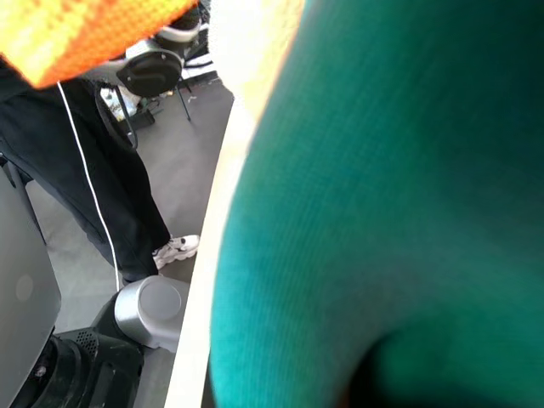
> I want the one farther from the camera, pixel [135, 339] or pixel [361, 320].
Pixel [135, 339]
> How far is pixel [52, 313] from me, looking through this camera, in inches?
10.7 inches
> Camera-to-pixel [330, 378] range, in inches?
2.4 inches
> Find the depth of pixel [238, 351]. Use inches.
2.0 inches
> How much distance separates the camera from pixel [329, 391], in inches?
2.4 inches
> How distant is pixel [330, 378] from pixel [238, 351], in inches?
0.8 inches
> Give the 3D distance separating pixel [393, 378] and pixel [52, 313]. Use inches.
11.6 inches
